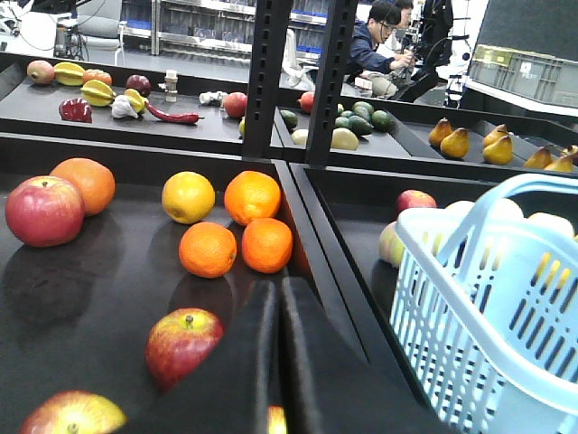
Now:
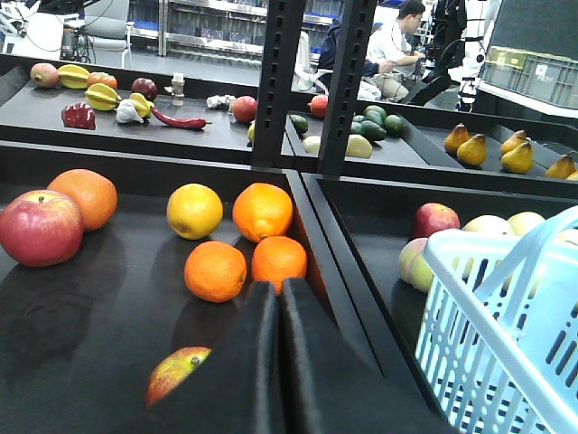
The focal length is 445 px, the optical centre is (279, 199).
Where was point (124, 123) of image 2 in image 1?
[119, 118]
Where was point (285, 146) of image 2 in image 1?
[274, 139]
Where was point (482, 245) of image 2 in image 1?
[450, 221]
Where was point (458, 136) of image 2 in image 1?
[442, 130]
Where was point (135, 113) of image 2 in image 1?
[130, 108]
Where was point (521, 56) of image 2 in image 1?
[507, 54]
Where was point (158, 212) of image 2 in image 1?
[154, 199]
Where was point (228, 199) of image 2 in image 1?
[219, 187]
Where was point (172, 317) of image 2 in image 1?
[167, 291]
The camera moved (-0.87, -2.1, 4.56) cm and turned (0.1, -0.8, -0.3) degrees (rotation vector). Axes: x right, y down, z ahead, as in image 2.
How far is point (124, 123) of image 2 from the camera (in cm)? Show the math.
Match in image 1: (119, 118)
Lens distortion: small
With the camera's turn undone = (119, 118) rotated by (-0.1, 0.8, 0.3) degrees = (126, 118)
Shift in y = 118 - 123 = -5 px, too small to triangulate
Estimated depth: about 116.7 cm
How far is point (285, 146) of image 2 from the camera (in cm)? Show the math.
Match in image 1: (274, 139)
Lens distortion: small
With the camera's turn undone = (274, 139) rotated by (-0.1, 0.8, 0.3) degrees = (281, 140)
Shift in y = 140 - 146 = -6 px, too small to triangulate
Estimated depth: about 97.1 cm
